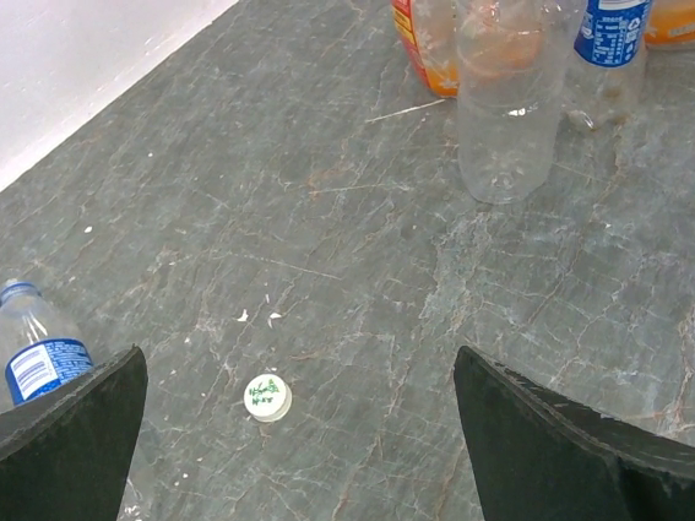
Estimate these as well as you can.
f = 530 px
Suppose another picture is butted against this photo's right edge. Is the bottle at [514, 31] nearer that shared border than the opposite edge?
Yes
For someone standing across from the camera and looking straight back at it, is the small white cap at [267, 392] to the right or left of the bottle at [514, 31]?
Right
